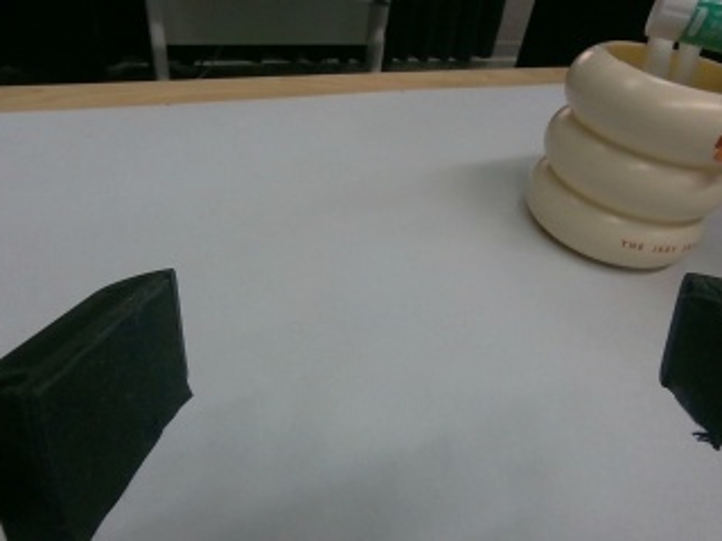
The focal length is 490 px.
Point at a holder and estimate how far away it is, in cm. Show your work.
Position in the image: (646, 158)
Edge pixels: (593, 258), (680, 85)
Apparent size = √((680 − 593)² + (258 − 85)²) = 194 px
Actual size ≈ 9.3 cm
Depth = focal length × actual size ÷ apparent size = 490 × 9.3 ÷ 194 = 23.5 cm
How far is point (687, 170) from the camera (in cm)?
23.4
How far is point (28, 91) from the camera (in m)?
0.382
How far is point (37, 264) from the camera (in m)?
0.218
